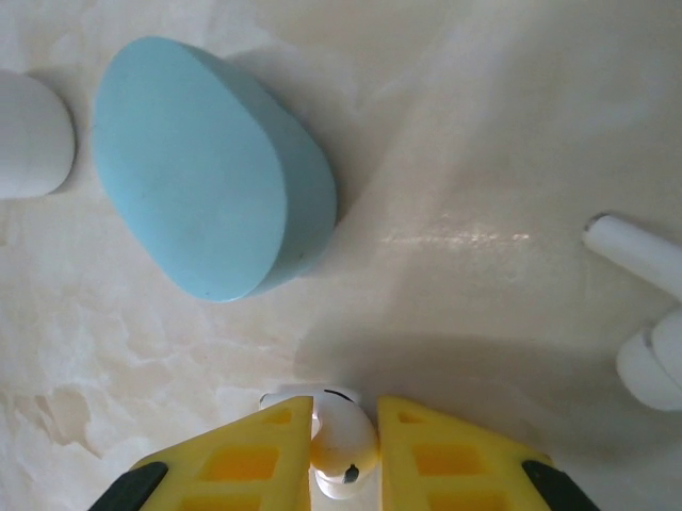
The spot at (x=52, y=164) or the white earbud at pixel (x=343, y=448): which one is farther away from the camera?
spot at (x=52, y=164)
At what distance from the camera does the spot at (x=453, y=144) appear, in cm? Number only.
8.0
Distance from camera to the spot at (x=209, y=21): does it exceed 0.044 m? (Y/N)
Y
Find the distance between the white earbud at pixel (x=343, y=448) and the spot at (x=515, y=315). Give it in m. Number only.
0.043
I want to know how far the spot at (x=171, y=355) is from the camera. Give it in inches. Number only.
5.1
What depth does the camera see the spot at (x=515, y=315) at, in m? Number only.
0.079
